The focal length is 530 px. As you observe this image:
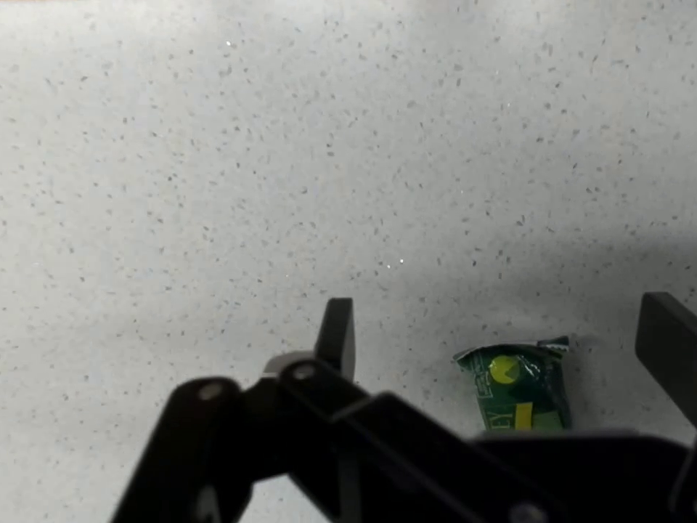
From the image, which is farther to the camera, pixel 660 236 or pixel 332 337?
pixel 660 236

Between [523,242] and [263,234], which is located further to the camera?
[263,234]

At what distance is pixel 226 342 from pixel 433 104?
0.171 metres

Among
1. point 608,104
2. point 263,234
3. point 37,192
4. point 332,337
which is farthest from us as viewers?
point 37,192

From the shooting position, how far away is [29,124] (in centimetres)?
29.7

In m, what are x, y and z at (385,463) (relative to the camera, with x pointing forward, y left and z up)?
(0.085, -0.006, -0.032)

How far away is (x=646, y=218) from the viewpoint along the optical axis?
0.786 ft

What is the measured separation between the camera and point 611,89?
0.230 meters

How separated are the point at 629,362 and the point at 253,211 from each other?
0.208 m

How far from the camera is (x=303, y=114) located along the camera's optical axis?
0.865 ft

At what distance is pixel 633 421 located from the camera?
26.4 cm

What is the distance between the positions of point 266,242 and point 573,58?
0.175 m

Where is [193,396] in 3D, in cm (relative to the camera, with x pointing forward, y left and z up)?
(10.8, 3.0, -2.7)

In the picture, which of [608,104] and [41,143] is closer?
[608,104]

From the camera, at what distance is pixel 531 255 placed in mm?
256

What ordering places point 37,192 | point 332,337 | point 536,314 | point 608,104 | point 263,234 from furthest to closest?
point 37,192
point 263,234
point 536,314
point 608,104
point 332,337

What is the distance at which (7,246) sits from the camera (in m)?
0.318

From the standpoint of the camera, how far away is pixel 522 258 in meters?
0.257

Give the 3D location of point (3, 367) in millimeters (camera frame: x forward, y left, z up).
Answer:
(340, 206, -64)

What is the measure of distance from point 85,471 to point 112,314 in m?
0.109

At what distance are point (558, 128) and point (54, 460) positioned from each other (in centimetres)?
35.4

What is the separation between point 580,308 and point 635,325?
28 mm

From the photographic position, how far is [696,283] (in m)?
0.241
